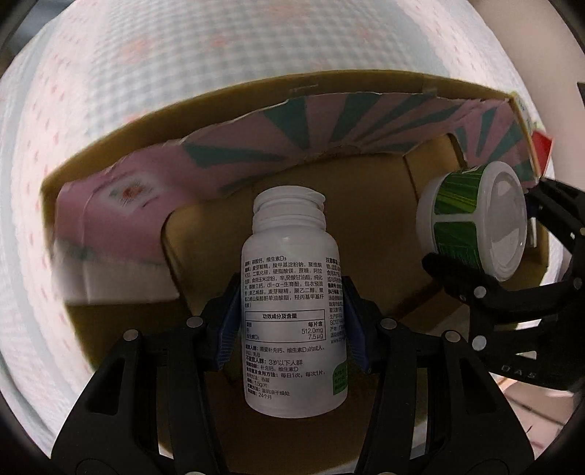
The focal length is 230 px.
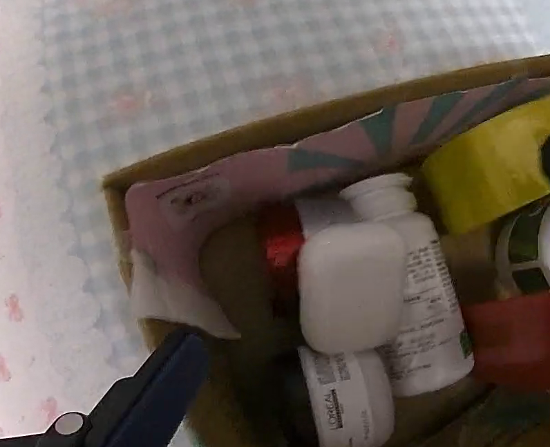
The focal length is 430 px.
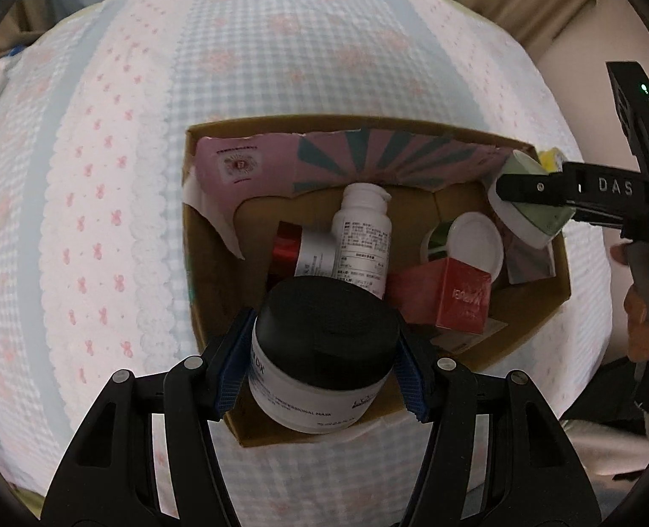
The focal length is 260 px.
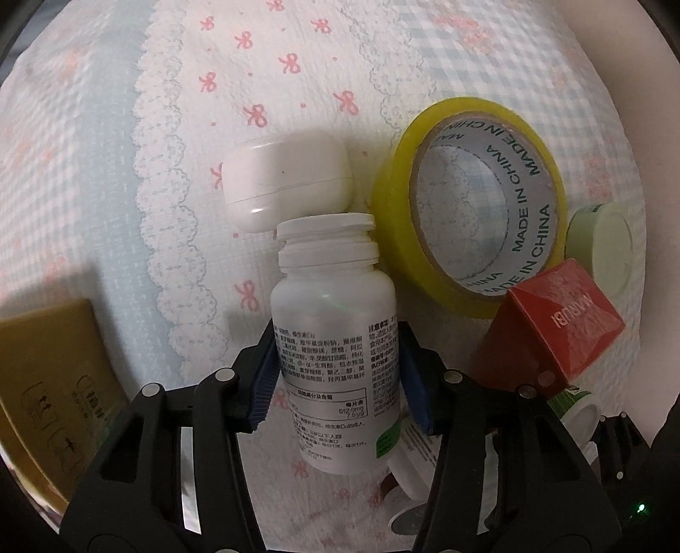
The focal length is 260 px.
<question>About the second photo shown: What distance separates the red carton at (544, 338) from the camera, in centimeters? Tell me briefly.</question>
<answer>Roughly 13.4 centimeters from the viewpoint.</answer>
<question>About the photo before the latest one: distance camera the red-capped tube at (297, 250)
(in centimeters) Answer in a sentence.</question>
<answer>Its depth is about 16.5 centimeters.</answer>
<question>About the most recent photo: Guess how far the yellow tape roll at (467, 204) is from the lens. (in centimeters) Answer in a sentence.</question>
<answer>Its depth is about 12.2 centimeters.</answer>
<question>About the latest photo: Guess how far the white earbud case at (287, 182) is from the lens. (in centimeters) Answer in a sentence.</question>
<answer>I'd estimate 9.1 centimeters.</answer>
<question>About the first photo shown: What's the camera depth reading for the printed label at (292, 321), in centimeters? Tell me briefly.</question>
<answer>7.9 centimeters from the camera.</answer>
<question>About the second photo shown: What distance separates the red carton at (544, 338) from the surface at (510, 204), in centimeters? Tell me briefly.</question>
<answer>About 6.5 centimeters.</answer>
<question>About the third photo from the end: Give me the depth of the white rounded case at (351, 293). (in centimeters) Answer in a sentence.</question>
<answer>It's about 16.7 centimeters away.</answer>
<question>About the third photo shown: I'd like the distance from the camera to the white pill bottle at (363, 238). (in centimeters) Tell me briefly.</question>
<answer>About 18.1 centimeters from the camera.</answer>
